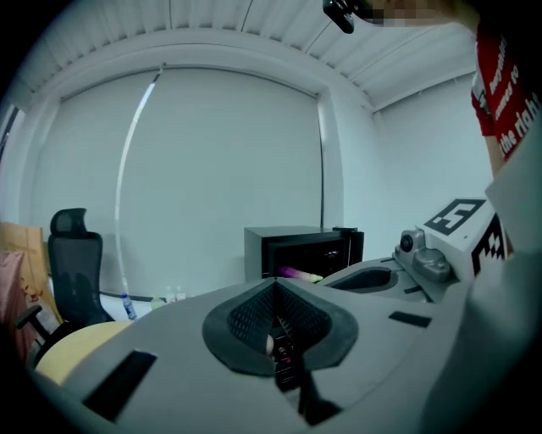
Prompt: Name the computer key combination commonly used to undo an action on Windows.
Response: Ctrl+Z

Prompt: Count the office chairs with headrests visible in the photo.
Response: One

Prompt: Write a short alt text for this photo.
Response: Fisheye view of a pale room with a grey gripper in front, a black box-shaped appliance and a large blind behind it.

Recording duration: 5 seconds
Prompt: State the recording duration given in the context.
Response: 5 seconds

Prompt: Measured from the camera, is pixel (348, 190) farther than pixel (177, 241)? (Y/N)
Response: Y

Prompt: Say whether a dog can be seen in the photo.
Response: No

